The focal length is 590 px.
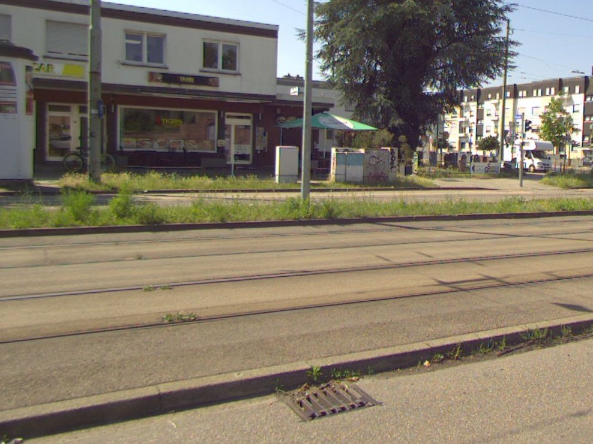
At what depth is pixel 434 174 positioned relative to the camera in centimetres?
2881

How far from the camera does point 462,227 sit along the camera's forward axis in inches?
440

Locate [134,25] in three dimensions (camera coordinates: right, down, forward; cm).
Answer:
(-690, -820, 2645)

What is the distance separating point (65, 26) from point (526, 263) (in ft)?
76.8

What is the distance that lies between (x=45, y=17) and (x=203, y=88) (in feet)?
21.8

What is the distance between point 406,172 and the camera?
25.4 meters

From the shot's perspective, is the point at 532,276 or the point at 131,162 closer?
the point at 532,276

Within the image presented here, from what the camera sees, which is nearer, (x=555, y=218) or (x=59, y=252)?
(x=59, y=252)

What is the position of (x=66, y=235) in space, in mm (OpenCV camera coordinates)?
(-3391, 161, 9679)

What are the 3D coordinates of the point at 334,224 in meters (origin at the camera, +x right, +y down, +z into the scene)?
(0.72, 0.04, 11.23)

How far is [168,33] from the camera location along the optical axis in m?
27.0

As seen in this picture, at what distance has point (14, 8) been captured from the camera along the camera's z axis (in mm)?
24908

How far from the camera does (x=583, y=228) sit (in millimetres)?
11000

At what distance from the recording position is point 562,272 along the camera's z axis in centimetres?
713

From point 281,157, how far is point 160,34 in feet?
28.1

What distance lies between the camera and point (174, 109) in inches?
1345

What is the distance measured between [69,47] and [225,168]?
25.9ft

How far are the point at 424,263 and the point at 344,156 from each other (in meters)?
17.0

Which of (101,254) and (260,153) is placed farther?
(260,153)

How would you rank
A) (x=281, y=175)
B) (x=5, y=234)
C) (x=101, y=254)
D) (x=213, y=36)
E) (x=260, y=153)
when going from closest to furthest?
1. (x=101, y=254)
2. (x=5, y=234)
3. (x=281, y=175)
4. (x=213, y=36)
5. (x=260, y=153)

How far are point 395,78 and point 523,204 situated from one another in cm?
2682

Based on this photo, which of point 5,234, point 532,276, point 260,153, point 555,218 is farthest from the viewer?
point 260,153

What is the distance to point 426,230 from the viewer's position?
10519 mm
